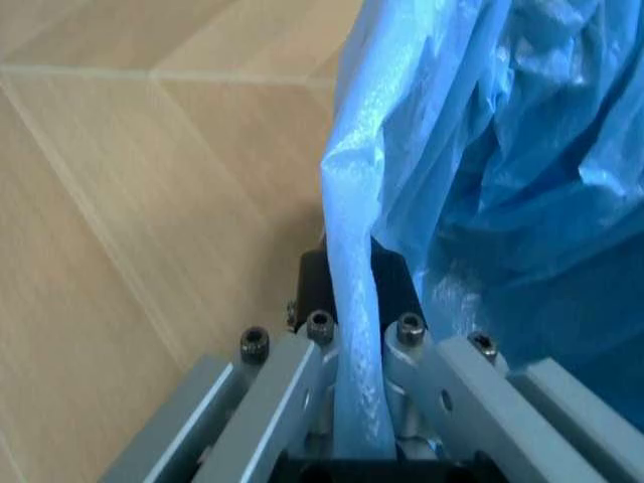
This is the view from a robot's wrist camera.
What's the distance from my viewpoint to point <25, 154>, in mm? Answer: 362 mm
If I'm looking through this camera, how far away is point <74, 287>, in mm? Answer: 323 mm
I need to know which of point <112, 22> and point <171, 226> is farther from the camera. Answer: point <112, 22>
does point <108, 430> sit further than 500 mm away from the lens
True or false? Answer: false
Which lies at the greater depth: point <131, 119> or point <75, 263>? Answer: point <131, 119>
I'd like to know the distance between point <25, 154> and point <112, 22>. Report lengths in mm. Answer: 169 mm
